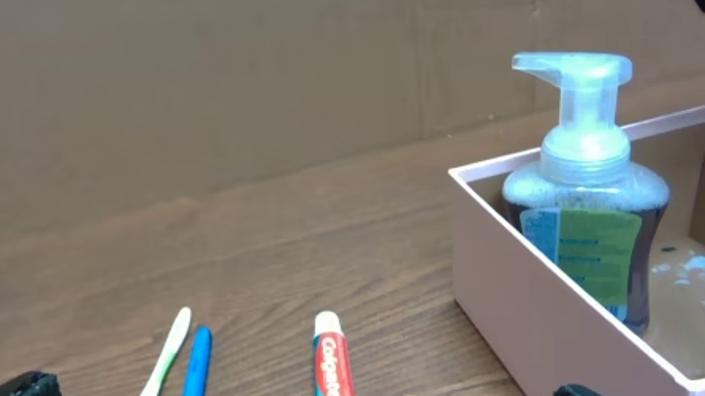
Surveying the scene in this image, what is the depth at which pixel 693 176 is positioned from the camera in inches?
14.87

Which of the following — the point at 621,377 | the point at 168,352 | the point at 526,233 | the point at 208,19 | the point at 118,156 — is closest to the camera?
the point at 621,377

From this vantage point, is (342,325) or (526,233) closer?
(526,233)

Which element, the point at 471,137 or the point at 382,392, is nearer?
the point at 382,392

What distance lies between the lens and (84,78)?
0.515 metres

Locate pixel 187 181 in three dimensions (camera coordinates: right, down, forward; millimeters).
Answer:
(-194, -20, 592)

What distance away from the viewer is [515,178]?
1.005ft

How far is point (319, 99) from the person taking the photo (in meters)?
0.590

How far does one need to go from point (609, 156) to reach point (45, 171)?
0.545 m

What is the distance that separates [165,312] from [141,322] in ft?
0.066

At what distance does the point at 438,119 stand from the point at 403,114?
0.046 metres

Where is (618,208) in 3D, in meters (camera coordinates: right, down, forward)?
(0.129, 0.005, 0.263)

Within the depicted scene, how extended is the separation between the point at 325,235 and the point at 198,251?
125mm

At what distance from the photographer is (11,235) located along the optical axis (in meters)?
0.565

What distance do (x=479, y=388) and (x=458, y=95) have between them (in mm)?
408

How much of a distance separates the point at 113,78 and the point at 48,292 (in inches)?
8.95

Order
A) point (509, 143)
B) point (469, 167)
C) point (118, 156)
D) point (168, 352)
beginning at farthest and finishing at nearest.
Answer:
point (509, 143), point (118, 156), point (168, 352), point (469, 167)

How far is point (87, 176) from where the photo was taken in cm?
55.9

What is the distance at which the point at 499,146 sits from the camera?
1.953 feet

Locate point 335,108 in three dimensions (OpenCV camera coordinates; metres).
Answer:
(-0.022, -0.103, 0.600)

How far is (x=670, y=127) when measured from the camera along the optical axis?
0.358 metres

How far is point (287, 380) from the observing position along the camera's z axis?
325mm

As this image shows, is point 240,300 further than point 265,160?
No
